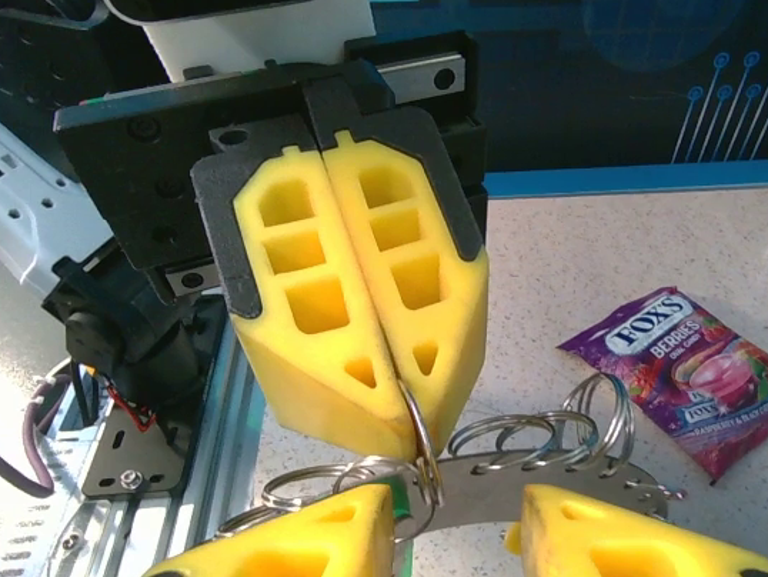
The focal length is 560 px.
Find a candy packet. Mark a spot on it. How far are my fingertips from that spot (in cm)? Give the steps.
Where the fingertips would meet: at (457, 513), depth ≈ 9.3 cm
Candy packet: at (708, 386), depth ≈ 44.0 cm
Ahead = object depth - fingertip depth = 44.0 - 9.3 = 34.7 cm
Right of the fingertips ≈ 20.4 cm
Down from the fingertips ≈ 2.9 cm
Distance = √(ahead² + right² + down²) = √(34.7² + 20.4² + 2.9²) = 40.4 cm
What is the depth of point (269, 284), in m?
0.103
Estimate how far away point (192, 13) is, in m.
0.115
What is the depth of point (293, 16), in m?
0.130
